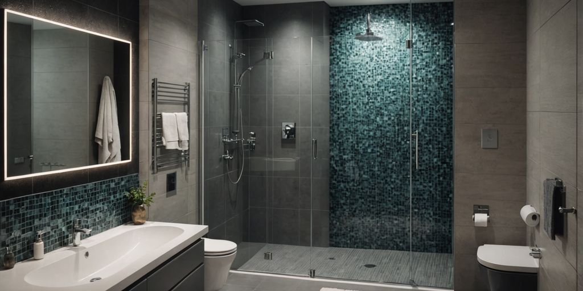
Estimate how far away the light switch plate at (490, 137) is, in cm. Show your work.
Endpoints: (489, 128), (489, 149)
Actual size: about 15.8 cm
Size in the image = 149 - 128 = 21 px
Focal length: about 450 px
Depth = focal length * actual size / size in the image = 450 * 15.8 / 21 = 338.6 cm
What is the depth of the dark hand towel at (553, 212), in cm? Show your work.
Endpoints: (554, 177), (554, 240)
Actual size: about 31.0 cm
Size in the image = 240 - 177 = 63 px
Depth = focal length * actual size / size in the image = 450 * 31.0 / 63 = 221.4 cm
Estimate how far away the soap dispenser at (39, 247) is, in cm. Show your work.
Endpoints: (39, 230), (39, 259)
Actual size: about 15.4 cm
Size in the image = 259 - 230 = 29 px
Depth = focal length * actual size / size in the image = 450 * 15.4 / 29 = 239.0 cm
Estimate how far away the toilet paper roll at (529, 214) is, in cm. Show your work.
Endpoints: (529, 204), (529, 226)
Actual size: about 14.2 cm
Size in the image = 226 - 204 = 22 px
Depth = focal length * actual size / size in the image = 450 * 14.2 / 22 = 290.5 cm
